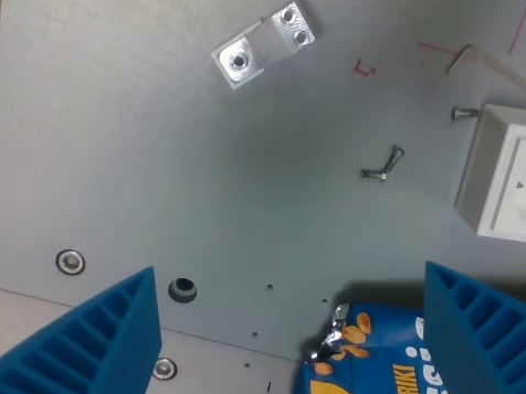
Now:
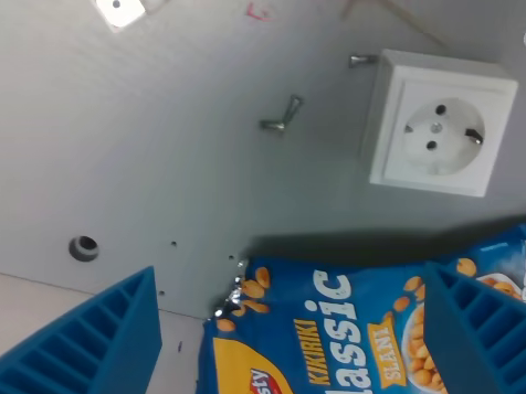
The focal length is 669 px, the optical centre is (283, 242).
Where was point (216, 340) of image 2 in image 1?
[313, 383]
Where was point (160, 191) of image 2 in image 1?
[260, 237]
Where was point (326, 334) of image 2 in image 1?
[424, 380]
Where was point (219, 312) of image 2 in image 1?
[314, 355]
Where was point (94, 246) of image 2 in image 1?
[190, 287]
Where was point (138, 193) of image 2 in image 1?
[239, 239]
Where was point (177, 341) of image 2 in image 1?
[267, 381]
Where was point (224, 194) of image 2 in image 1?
[322, 240]
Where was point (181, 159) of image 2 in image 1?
[283, 207]
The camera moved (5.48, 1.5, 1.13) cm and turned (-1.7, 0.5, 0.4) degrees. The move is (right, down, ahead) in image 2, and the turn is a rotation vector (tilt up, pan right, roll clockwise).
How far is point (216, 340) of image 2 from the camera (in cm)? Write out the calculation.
Match in image 1: (313, 383)
Lens distortion: small
Without the rotation = (313, 383) rotated by (1.7, -0.5, -0.4) degrees = (308, 362)
Shift in x = 308 − 216 = 92 px
Pixels from centre = 308 − 283 = 25 px
Depth = (focal length × move right − pixels from centre × move ahead) ÷ shift = (669 × 5.48 − 25 × 1.13) ÷ 92 = (3666.12 − 28.25) ÷ 92 = 3637.87 ÷ 92 = 39.5 cm
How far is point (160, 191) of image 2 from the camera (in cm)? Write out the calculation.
Match in image 1: (260, 237)
Lens distortion: small
Without the rotation = (260, 237) rotated by (1.7, -0.5, -0.4) degrees = (254, 217)
Shift in x = 254 − 160 = 94 px
Pixels from centre = 254 − 283 = -29 px
Depth = (focal length × move right − pixels from centre × move ahead) ÷ shift = (669 × 5.48 − (-29) × 1.13) ÷ 94 = (3666.12 − (-32.77)) ÷ 94 = 3698.89 ÷ 94 = 39.3 cm
